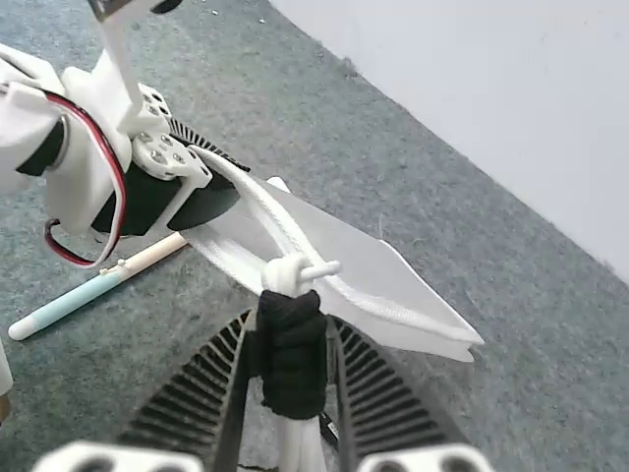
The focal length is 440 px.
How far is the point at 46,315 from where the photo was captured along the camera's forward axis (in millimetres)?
286

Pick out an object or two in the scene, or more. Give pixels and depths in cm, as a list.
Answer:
- pen (93, 289): 30.7 cm

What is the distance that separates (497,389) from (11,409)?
0.33 m

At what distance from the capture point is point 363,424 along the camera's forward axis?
3.42 inches

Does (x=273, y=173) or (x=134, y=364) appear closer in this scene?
(x=134, y=364)

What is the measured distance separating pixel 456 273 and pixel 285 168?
198mm

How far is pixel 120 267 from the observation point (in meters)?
0.32

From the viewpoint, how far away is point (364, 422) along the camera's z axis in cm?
8.7

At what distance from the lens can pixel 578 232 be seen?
1.530 ft

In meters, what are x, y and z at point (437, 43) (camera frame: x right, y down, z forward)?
(0.128, -0.216, 0.499)

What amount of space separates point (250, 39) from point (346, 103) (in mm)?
174

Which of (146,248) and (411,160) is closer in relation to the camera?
(146,248)

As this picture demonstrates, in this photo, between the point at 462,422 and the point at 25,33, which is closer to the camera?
the point at 462,422

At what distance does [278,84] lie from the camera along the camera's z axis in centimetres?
56.3

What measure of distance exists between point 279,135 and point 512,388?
33.5 centimetres

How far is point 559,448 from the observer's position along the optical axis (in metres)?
0.32

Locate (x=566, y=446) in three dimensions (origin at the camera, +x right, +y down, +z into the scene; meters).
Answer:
(0.178, 0.155, 0.326)

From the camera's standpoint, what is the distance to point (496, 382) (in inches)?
13.68
